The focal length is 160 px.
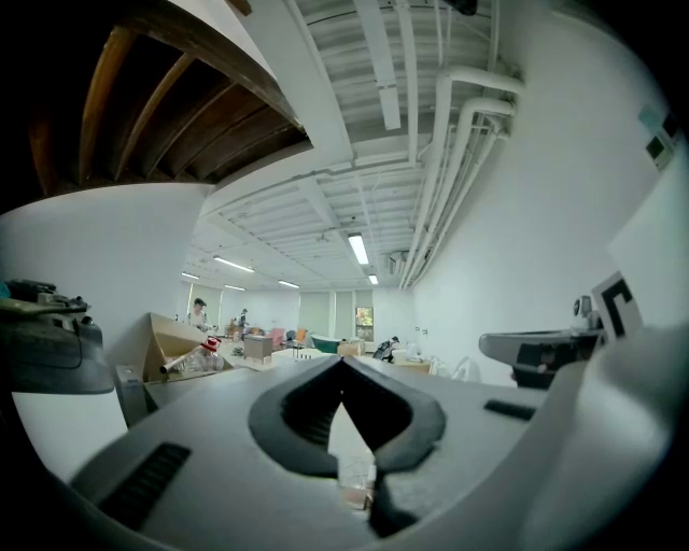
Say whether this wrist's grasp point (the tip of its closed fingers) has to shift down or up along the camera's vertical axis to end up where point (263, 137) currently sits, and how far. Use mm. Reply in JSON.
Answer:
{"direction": "up", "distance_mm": 1050}

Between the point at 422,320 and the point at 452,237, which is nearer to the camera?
the point at 452,237

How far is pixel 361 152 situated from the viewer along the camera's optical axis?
106.5 centimetres

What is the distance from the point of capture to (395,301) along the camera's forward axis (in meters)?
5.237

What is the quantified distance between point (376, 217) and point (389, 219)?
7.84 inches

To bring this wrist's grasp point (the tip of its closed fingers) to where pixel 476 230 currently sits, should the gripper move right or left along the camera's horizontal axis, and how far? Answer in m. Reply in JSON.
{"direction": "right", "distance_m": 1.325}

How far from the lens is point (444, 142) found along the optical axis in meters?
0.771

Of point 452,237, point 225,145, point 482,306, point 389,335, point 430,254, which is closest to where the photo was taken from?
point 225,145

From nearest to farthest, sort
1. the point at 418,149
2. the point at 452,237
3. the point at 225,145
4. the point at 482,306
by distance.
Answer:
the point at 225,145 → the point at 418,149 → the point at 482,306 → the point at 452,237

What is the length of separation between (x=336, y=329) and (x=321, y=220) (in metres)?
4.162

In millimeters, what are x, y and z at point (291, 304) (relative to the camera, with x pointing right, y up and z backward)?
(-1824, -998, -5540)

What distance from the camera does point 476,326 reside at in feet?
4.503

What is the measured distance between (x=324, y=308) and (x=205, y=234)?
13.847 ft

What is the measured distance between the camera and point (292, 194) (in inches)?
70.72

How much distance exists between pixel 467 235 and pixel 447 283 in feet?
3.244

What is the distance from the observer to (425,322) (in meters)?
3.711

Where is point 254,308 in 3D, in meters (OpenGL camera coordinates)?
(-3.301, -1.218, -5.576)

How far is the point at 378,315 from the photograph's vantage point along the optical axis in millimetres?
5272

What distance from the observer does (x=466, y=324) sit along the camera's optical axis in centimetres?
159.8

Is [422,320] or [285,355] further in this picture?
[422,320]

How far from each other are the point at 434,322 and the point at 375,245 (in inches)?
77.86

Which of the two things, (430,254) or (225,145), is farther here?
(430,254)

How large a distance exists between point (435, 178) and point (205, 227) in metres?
3.385

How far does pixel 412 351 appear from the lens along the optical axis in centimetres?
402.0

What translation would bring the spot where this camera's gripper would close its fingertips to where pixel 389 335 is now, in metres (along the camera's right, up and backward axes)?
(1.527, -1.914, -4.957)

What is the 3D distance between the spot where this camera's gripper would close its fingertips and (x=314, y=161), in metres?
1.407

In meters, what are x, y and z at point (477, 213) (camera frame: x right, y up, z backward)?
(1.299, 0.603, -1.240)
